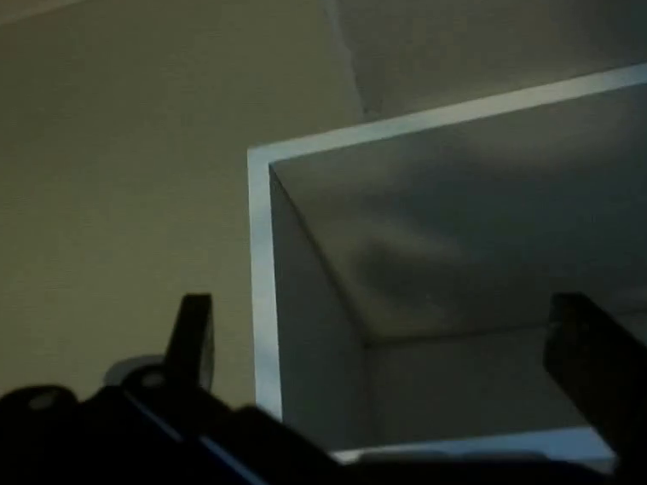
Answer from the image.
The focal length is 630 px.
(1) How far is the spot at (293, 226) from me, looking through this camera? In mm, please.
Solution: 416 mm
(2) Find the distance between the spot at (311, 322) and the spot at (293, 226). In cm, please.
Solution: 6.5 cm
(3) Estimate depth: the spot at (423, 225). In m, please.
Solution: 0.466 m
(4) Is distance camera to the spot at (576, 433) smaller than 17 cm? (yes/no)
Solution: no
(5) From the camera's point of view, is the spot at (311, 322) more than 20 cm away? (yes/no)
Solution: yes
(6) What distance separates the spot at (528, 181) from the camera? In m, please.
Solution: 0.426 m
